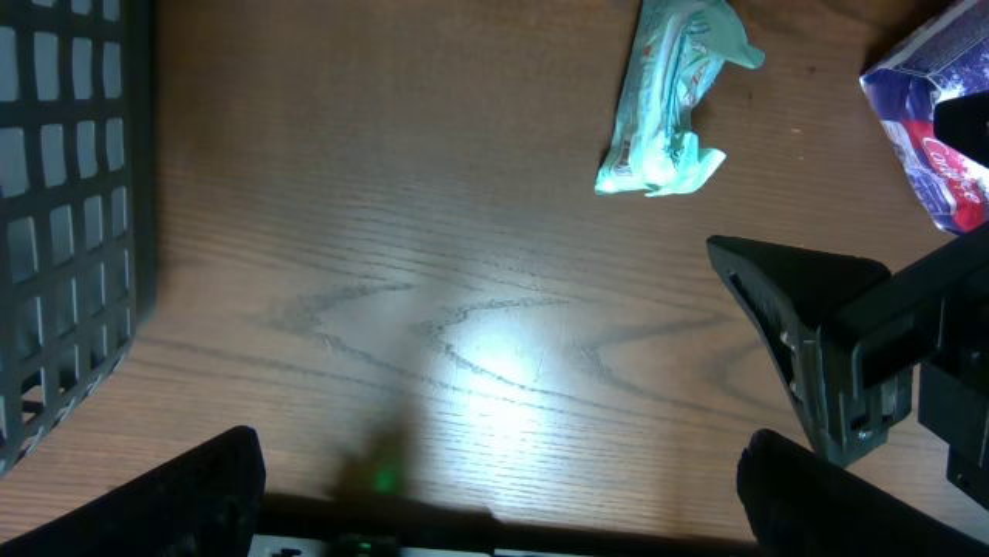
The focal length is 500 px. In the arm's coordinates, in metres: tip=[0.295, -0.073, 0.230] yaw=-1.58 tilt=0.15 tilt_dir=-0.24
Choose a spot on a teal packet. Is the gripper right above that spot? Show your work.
Teal packet: at (691, 37)
Spot straight below the gripper: (485, 217)
Offset right in the image ≈ 0.101 m
Offset up in the image ≈ 0.101 m
Image right, in the arm's axes = (cos(yaw), sin(yaw)) = (cos(-1.58), sin(-1.58)) = (-0.009, -1.000)
Image up, in the arm's axes = (-sin(yaw), cos(yaw)) = (1.000, -0.009)
Move = offset right · image right + offset up · image up = 0.101 · (-0.009, -1.000) + 0.101 · (1.000, -0.009) = (0.100, -0.102) m
New position = tip + move = (0.295, -0.073) + (0.100, -0.102) = (0.395, -0.175) m
Length of the move = √(0.100² + (-0.102)²) = 0.143 m
Lined up (within 0.02 m)? 0.143 ≥ 0.02, so no
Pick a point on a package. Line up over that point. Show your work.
Package: at (932, 71)
Spot straight below the gripper: (485, 217)
Offset right in the image ≈ 0.229 m
Offset up in the image ≈ 0.088 m
Image right, in the arm's axes = (cos(yaw), sin(yaw)) = (cos(-1.58), sin(-1.58)) = (-0.009, -1.000)
Image up, in the arm's axes = (-sin(yaw), cos(yaw)) = (1.000, -0.009)
Move = offset right · image right + offset up · image up = 0.229 · (-0.009, -1.000) + 0.088 · (1.000, -0.009) = (0.086, -0.230) m
New position = tip + move = (0.295, -0.073) + (0.086, -0.230) = (0.381, -0.303) m
Length of the move = √(0.086² + (-0.230)²) = 0.246 m
Lined up already (within 0.02 m)? 0.246 ≥ 0.02, so no
